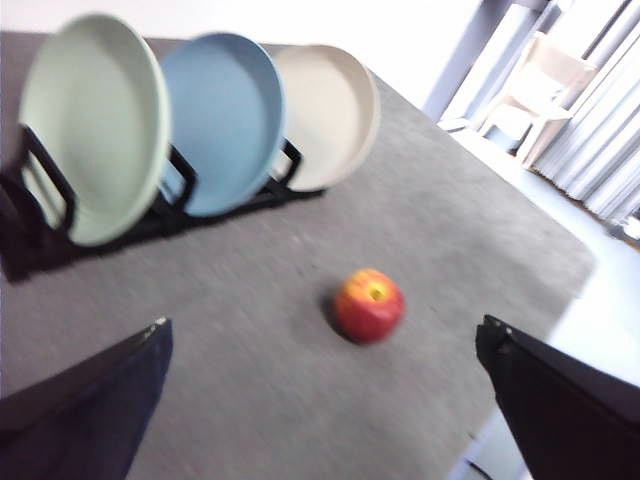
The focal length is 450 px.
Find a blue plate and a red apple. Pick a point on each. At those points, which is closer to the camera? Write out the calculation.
Blue plate: pixel (225, 114), depth ≈ 51.6 cm
Red apple: pixel (369, 305), depth ≈ 45.9 cm
Depths: 45.9 < 51.6
Closer to the camera: red apple
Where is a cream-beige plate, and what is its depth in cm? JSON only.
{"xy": [330, 111], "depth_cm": 62.9}
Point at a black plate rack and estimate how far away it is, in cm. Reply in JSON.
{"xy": [30, 225], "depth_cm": 41.4}
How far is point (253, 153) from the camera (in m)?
0.482
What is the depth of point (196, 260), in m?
0.488
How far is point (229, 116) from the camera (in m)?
0.513
